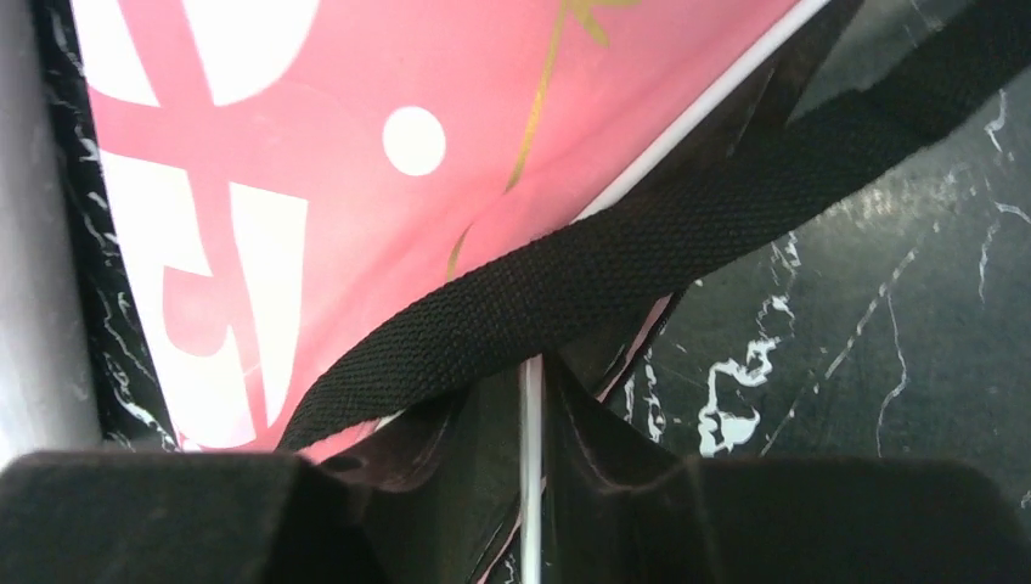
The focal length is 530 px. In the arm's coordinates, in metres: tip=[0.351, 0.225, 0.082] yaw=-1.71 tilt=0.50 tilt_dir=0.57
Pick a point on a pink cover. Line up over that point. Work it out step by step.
Pink cover: at (353, 142)
Spot straight below the gripper: (570, 272)
Gap right in the image ~ -0.061 m
Gap up in the image ~ 0.053 m
Image right, in the arm's axes = (cos(yaw), sin(yaw)) = (cos(-1.71), sin(-1.71)) = (-0.139, -0.990)
Image up, in the arm's axes = (-sin(yaw), cos(yaw)) = (0.990, -0.139)
Move = gap right * image right + gap up * image up = -0.061 * (-0.139, -0.990) + 0.053 * (0.990, -0.139) = (0.061, 0.053) m
Target = tip + move = (0.351, 0.225) + (0.061, 0.053) = (0.412, 0.278) m
Length of the move = sqrt(0.061**2 + 0.053**2) = 0.081 m
Already lined up (within 0.02 m)? 0.081 >= 0.02, so no
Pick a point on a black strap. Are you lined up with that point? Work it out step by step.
Black strap: at (685, 225)
Spot straight below the gripper: (570, 272)
Gap right in the image ~ 0.041 m
Gap up in the image ~ 0.052 m
Image right, in the arm's axes = (cos(yaw), sin(yaw)) = (cos(-1.71), sin(-1.71)) = (-0.139, -0.990)
Image up, in the arm's axes = (-sin(yaw), cos(yaw)) = (0.990, -0.139)
Move = gap right * image right + gap up * image up = 0.041 * (-0.139, -0.990) + 0.052 * (0.990, -0.139) = (0.046, -0.048) m
Target = tip + move = (0.351, 0.225) + (0.046, -0.048) = (0.397, 0.177) m
Length of the move = sqrt(0.046**2 + (-0.048)**2) = 0.066 m
Lined up (within 0.02 m)? 0.066 >= 0.02, so no
